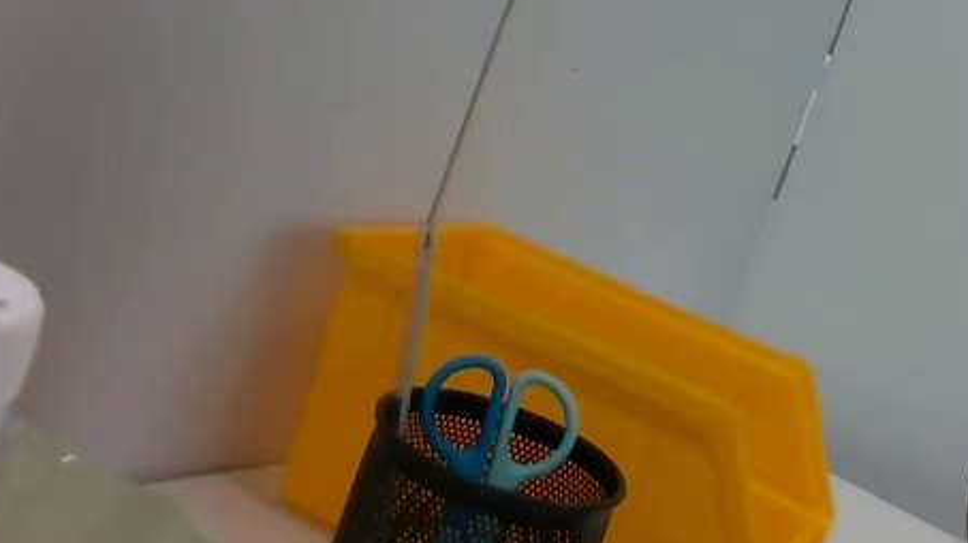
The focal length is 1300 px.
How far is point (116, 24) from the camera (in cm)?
44.1
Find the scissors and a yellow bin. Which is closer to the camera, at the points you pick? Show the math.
Scissors: pixel (469, 535), depth ~ 36.9 cm
Yellow bin: pixel (706, 417), depth ~ 48.0 cm
Compare the depths: 36.9 < 48.0
Closer to the camera: scissors
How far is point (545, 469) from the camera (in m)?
0.425
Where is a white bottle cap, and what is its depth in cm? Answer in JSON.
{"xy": [3, 300], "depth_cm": 16.6}
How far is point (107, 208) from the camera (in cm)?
46.5
